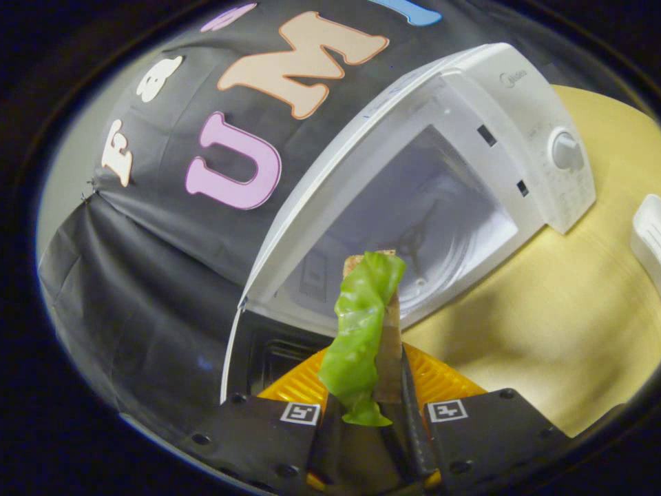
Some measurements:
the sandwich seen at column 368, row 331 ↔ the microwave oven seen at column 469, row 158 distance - 7.0 inches
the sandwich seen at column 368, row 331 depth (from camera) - 3.9 inches
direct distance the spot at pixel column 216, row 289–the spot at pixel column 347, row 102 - 31.0 inches
